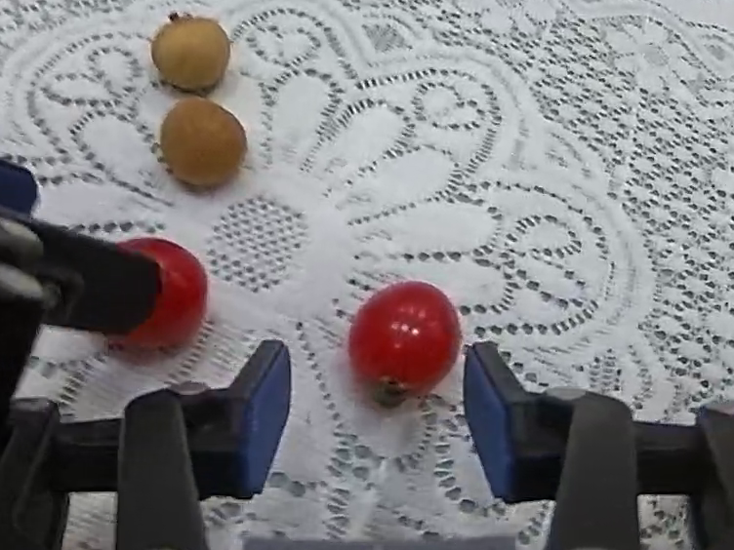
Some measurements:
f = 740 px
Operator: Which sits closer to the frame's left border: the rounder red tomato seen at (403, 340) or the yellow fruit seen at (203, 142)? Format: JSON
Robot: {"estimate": "the yellow fruit"}
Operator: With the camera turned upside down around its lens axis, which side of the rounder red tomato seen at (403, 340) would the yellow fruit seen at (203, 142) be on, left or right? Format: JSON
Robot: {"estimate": "right"}
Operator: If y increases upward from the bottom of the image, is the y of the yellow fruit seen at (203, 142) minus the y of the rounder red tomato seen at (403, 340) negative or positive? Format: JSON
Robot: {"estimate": "positive"}
